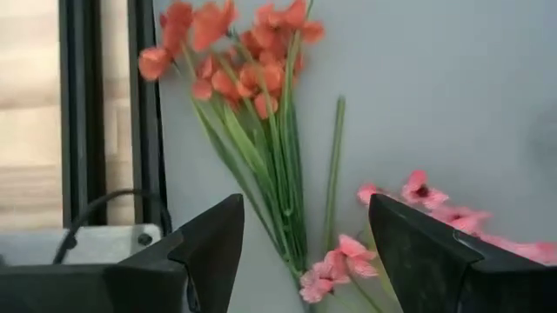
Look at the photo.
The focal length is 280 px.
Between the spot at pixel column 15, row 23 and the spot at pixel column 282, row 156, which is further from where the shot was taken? the spot at pixel column 15, row 23
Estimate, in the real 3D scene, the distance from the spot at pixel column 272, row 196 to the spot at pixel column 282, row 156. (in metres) 0.030 metres
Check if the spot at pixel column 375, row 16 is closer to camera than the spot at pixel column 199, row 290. no
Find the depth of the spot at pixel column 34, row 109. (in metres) 0.232 metres
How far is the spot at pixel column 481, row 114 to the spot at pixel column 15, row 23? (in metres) 0.390 metres
